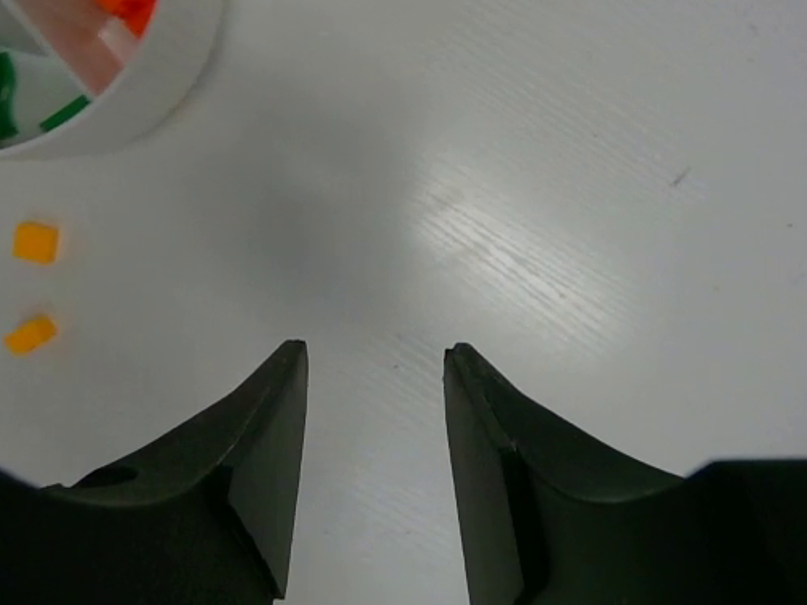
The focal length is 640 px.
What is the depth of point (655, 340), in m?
0.309
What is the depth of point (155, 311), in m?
0.301
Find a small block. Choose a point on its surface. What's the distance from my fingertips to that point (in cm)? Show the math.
Where the fingertips would meet: at (374, 355), depth ≈ 14.9 cm
Small block: at (37, 240), depth ≈ 28.8 cm
Ahead = object depth - fingertip depth = 28.8 - 14.9 = 13.9 cm
Right of the fingertips ≈ -15.7 cm
Down from the fingertips ≈ -3.2 cm
Straight-line distance = √(ahead² + right² + down²) = √(13.9² + (-15.7)² + (-3.2)²) = 21.2 cm
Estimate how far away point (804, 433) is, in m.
0.319
